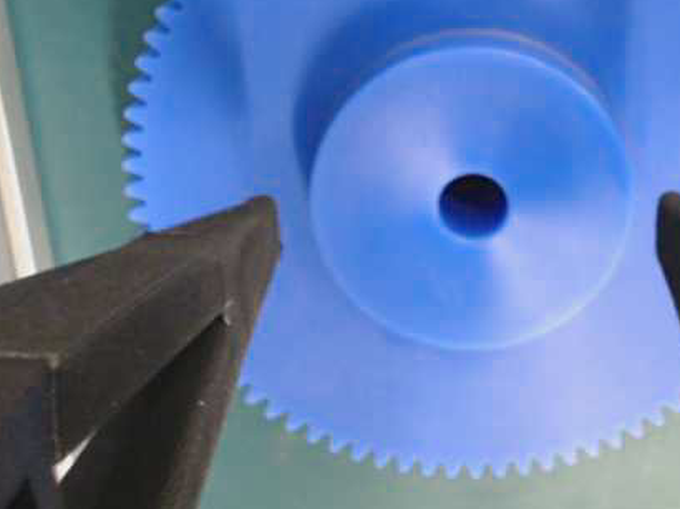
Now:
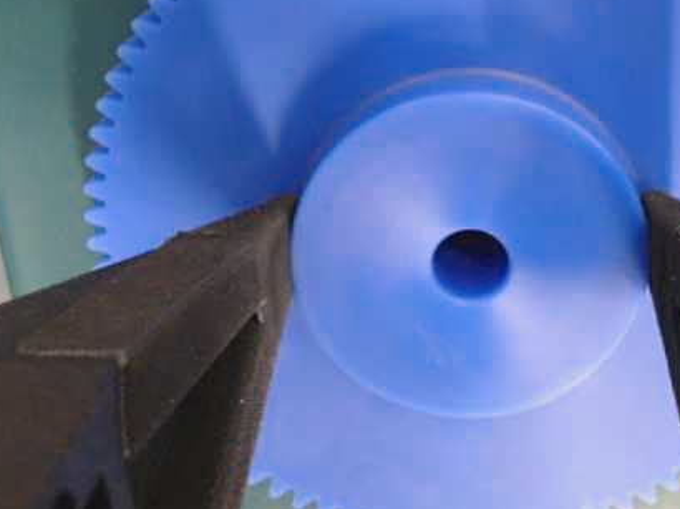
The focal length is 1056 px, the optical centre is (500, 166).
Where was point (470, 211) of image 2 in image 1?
[472, 157]
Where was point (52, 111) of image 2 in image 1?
[93, 72]
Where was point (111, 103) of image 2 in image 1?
[150, 60]
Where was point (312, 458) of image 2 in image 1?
[327, 391]
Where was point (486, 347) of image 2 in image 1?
[487, 280]
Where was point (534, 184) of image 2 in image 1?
[531, 130]
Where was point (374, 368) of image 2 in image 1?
[385, 300]
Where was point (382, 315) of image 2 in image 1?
[393, 251]
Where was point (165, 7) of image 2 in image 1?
out of view
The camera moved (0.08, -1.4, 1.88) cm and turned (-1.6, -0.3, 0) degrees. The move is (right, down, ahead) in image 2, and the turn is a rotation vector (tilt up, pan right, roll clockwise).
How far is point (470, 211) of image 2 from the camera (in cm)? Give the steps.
Same point in image 1: (472, 157)
Lens distortion: small
With the camera's turn undone = (472, 157) rotated by (1.6, 0.3, 0) degrees = (478, 127)
Disparity in y = 127 − 211 = -84 px
Pixels from centre = 127 − 166 = -39 px
Depth = (focal length × move down − pixels from centre × move ahead) ÷ disparity = (1056 × (-1.4) − (-39) × 1.88) ÷ (-84) = (-1478.4 − (-73.32)) ÷ (-84) = -1405.08 ÷ (-84) = 16.7 cm
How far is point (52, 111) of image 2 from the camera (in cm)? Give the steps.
Same point in image 1: (93, 72)
Lens distortion: small
With the camera's turn undone = (93, 72) rotated by (1.6, 0.3, 0) degrees = (98, 42)
Disparity in y = 42 − 111 = -69 px
Pixels from centre = 42 − 166 = -124 px
Depth = (focal length × move down − pixels from centre × move ahead) ÷ disparity = (1056 × (-1.4) − (-124) × 1.88) ÷ (-69) = (-1478.4 − (-233.12)) ÷ (-69) = -1245.28 ÷ (-69) = 18.0 cm
